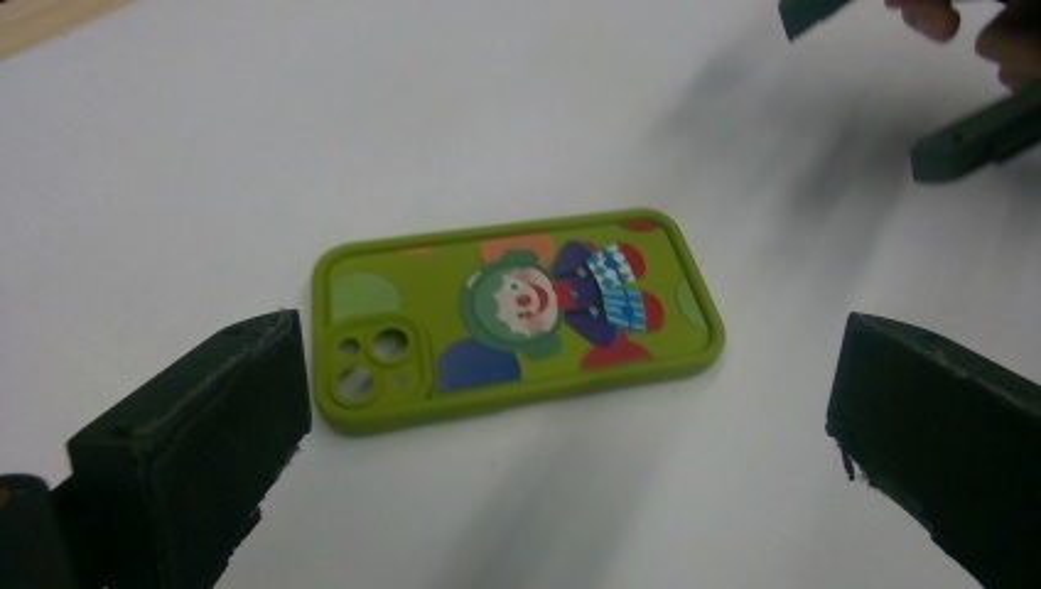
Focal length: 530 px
the green case length estimate: 15 cm
